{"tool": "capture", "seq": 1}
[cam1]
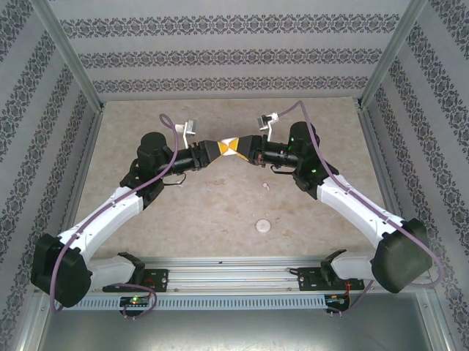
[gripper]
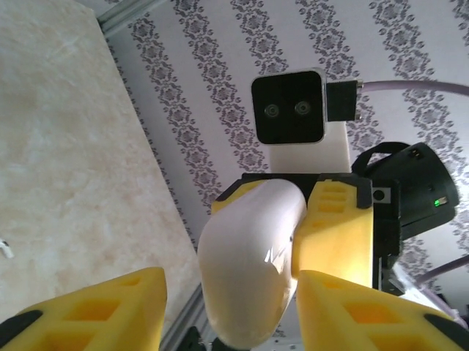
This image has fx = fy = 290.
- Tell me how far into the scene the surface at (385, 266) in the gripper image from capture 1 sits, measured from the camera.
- 163 mm from the camera.
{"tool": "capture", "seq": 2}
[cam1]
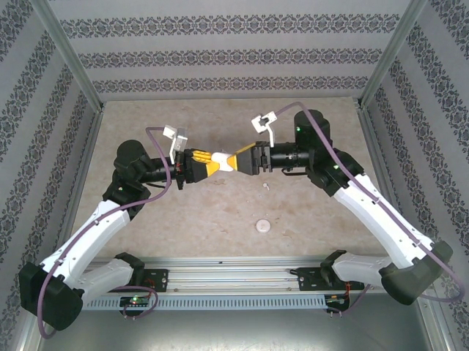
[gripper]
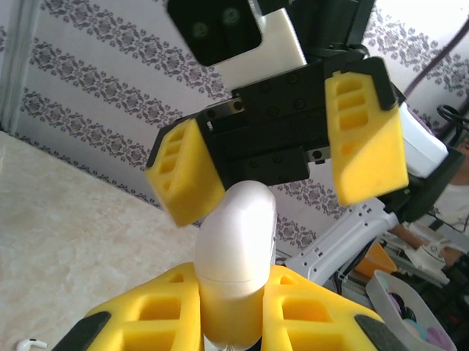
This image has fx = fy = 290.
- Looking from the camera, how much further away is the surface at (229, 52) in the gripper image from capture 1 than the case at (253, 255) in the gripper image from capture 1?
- Close to 622 mm.
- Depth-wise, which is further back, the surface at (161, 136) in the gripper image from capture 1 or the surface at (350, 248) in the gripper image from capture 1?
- I'd go with the surface at (161, 136) in the gripper image from capture 1.
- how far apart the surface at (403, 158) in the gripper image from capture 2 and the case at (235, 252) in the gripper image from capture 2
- Close to 79 mm.
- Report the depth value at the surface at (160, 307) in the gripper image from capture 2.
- Around 71 mm.
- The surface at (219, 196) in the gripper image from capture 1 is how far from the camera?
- The camera is 143 mm from the surface at (219, 196) in the gripper image from capture 1.
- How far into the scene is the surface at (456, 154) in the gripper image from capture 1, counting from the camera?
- The depth is 602 mm.
